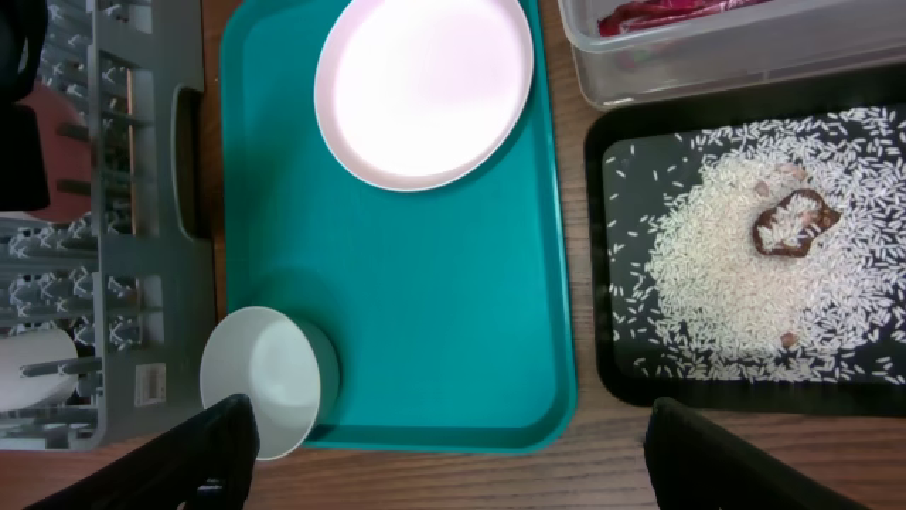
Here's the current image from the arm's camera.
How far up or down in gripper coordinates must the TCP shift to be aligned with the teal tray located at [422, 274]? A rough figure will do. 10 centimeters down
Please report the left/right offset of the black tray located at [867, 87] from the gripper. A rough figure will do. 25 centimeters right
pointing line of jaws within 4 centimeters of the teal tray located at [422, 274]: No
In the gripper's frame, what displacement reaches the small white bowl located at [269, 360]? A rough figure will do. 16 centimeters left, 19 centimeters down, 26 centimeters forward
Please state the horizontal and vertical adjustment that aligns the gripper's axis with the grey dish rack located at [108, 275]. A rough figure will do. 27 centimeters left, 9 centimeters down
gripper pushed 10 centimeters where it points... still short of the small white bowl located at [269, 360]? Yes
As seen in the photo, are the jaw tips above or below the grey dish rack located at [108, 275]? Below
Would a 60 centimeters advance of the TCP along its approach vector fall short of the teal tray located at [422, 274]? No
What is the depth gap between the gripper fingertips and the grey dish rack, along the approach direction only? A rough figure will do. About 24 centimeters
